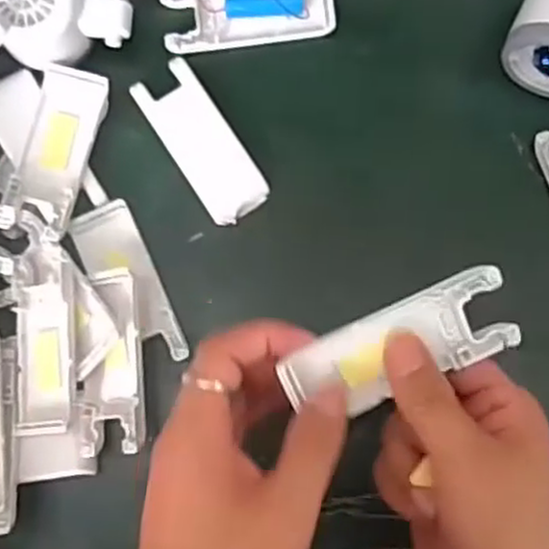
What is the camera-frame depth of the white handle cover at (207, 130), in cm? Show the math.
Edge pixels: (139, 82), (233, 223)
Actual size parallel to the image plane ≈ 10.2 cm
Size in the image = √((233 − 139)² + (223 − 82)²) = 169 px
Focal length ≈ 730 px
Depth = focal length × actual size ÷ size in the image = 730 × 10.2 ÷ 169 = 44.1 cm
